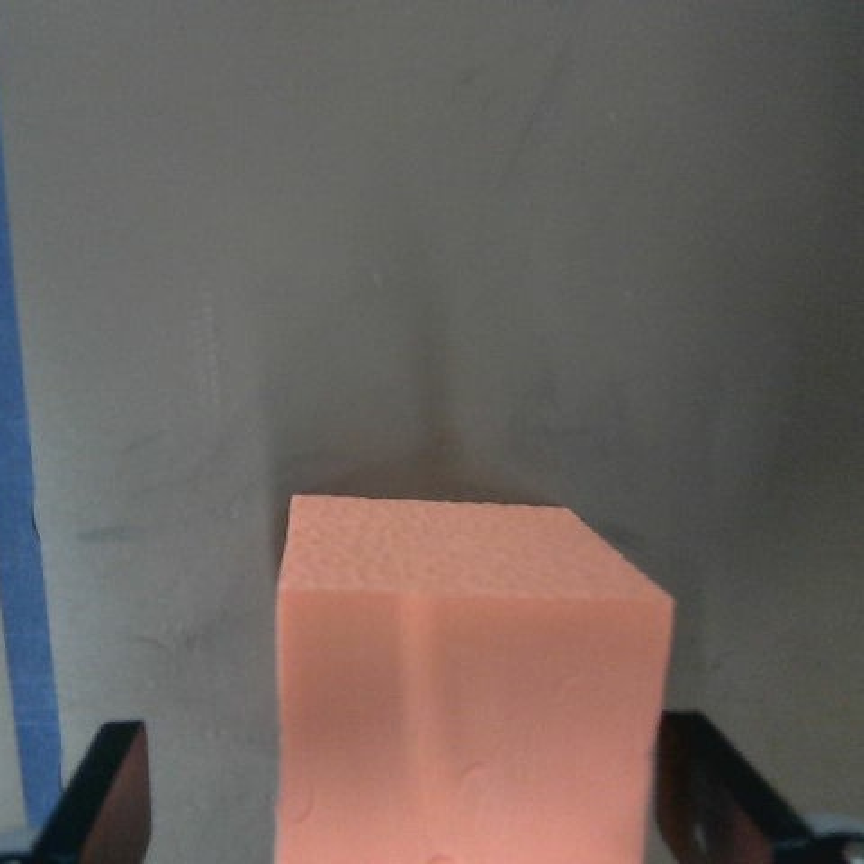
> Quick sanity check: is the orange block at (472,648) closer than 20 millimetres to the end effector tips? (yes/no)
No.
